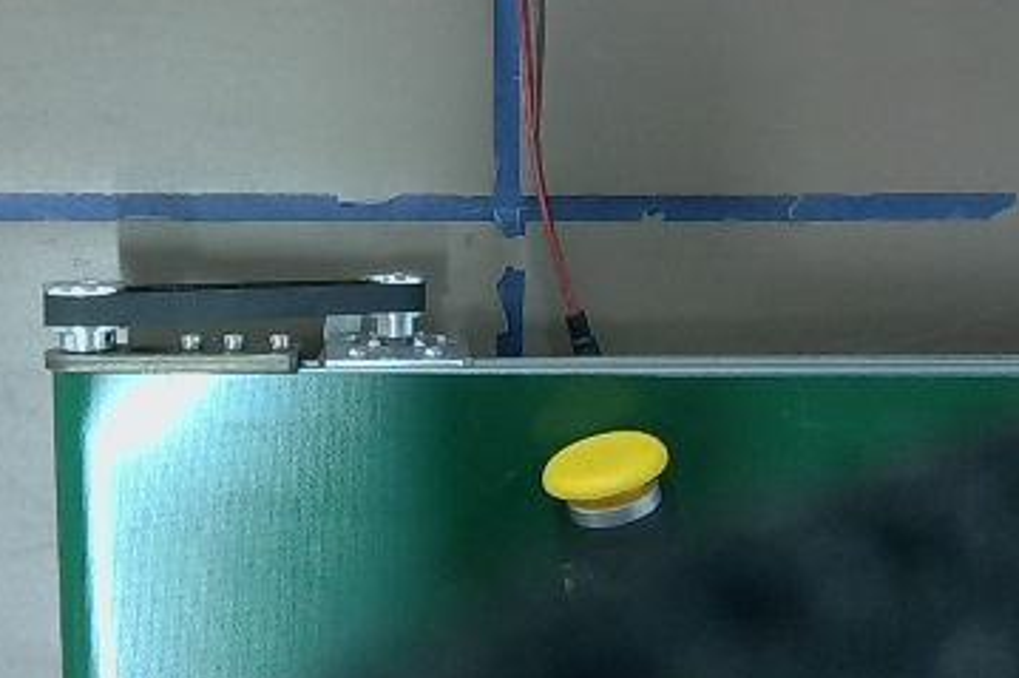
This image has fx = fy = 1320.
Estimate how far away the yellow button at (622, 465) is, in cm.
41.2
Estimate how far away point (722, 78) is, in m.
0.479
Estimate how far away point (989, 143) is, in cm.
48.2
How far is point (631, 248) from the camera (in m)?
0.485
